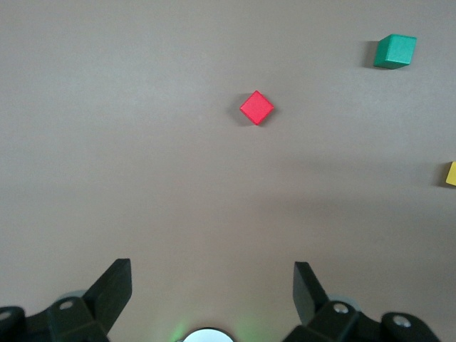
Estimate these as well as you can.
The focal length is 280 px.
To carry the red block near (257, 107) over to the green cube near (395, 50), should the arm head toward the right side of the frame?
yes

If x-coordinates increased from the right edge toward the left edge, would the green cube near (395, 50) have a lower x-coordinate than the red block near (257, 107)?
yes

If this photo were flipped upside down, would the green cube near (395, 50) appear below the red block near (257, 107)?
yes

